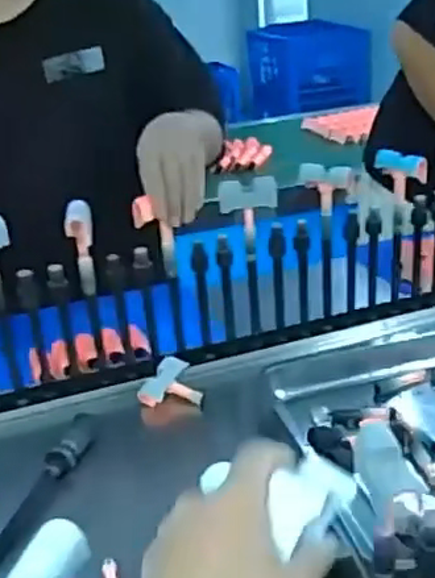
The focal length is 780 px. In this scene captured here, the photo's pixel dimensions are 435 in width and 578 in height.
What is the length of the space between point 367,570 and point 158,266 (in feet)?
1.929

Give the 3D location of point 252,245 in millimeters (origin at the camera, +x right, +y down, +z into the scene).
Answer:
(48, -58, 1071)

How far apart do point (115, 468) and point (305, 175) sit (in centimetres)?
46.3

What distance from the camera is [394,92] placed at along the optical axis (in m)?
1.590

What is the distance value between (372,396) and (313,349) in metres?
0.134

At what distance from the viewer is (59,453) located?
0.892m

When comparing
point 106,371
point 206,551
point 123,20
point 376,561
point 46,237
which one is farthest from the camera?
point 123,20

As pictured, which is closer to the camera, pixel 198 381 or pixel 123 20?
pixel 198 381

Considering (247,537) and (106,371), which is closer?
(247,537)

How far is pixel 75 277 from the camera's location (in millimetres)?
1011

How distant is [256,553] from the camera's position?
349 millimetres

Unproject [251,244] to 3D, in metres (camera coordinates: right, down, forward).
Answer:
(0.046, -0.060, 1.070)

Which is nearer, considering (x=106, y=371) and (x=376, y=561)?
(x=376, y=561)

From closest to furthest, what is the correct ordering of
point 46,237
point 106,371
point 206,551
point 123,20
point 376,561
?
point 206,551 < point 376,561 < point 46,237 < point 106,371 < point 123,20

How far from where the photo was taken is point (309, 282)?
1122 millimetres

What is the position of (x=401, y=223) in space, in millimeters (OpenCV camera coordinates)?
(267, -95, 1137)

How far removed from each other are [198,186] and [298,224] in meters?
0.156

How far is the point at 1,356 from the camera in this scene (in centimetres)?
102.7

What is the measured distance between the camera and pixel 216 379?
1049 mm

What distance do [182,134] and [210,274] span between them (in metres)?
0.186

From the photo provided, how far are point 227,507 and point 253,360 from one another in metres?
0.720

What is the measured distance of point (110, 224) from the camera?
1011 mm

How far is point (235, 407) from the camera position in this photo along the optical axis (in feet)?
3.512
